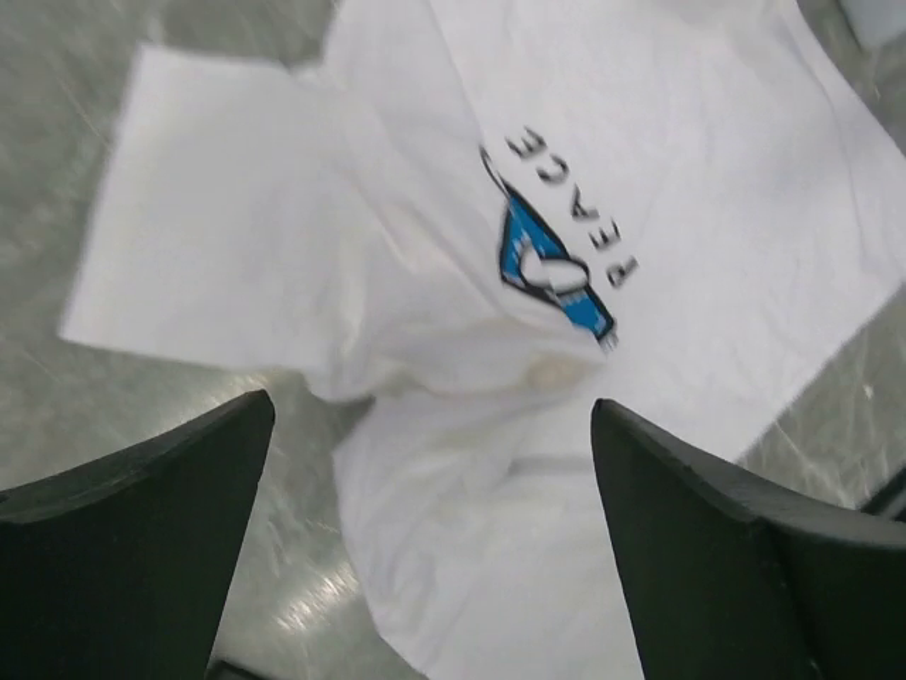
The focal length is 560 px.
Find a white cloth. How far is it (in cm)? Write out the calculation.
Position in the image: (668, 230)
Edge pixels: (77, 340), (844, 340)
Size in pixels = 844 − 77 = 767 px
True size ≈ 57.3 cm
Depth = focal length × true size / size in pixels = 560 × 57.3 / 767 = 41.8 cm
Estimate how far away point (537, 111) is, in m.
0.409
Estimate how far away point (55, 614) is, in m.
0.070
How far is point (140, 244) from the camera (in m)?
0.343
